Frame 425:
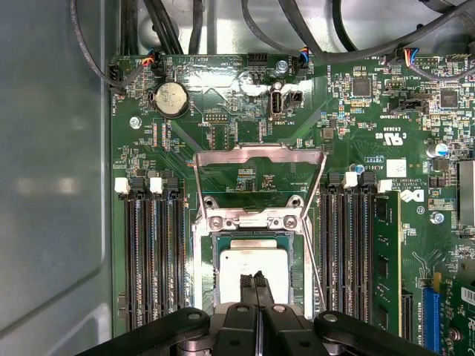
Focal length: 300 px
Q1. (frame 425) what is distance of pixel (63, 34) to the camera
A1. approx. 139 mm

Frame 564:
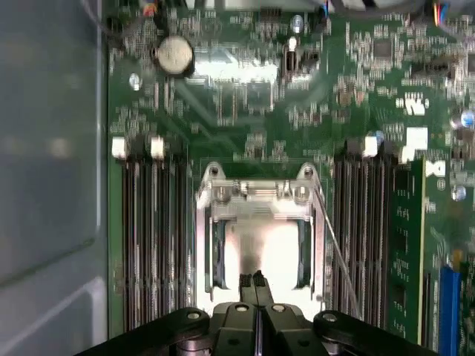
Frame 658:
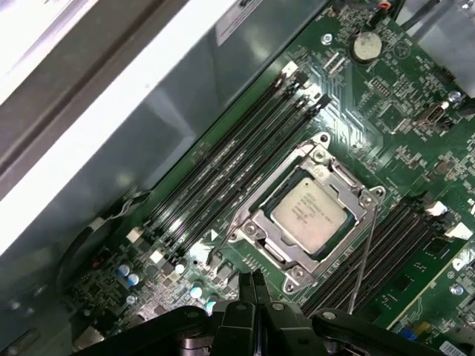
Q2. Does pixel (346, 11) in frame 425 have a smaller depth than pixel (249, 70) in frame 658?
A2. no

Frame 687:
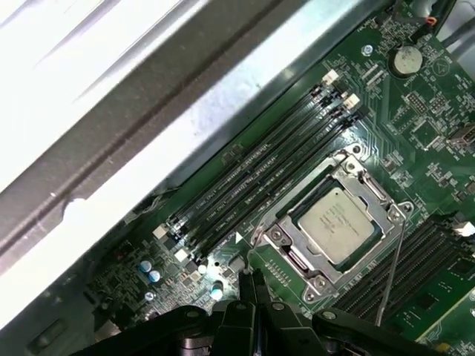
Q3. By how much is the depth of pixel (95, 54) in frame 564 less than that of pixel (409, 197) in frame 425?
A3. 30 mm

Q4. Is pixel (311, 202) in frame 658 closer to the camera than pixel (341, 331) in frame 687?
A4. no

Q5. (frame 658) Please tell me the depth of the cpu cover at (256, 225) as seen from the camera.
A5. approx. 202 mm

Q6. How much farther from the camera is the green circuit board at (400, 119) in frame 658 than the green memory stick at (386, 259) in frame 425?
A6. 40 mm

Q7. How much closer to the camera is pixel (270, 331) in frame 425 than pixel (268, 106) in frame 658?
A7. 102 mm

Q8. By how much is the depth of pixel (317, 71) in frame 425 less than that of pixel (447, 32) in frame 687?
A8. 32 mm

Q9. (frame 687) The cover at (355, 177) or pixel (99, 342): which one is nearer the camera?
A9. pixel (99, 342)

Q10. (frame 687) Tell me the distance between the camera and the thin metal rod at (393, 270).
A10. approx. 199 mm

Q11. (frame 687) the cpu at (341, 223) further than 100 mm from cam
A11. yes

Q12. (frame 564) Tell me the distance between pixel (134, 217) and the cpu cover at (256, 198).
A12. approx. 72 mm

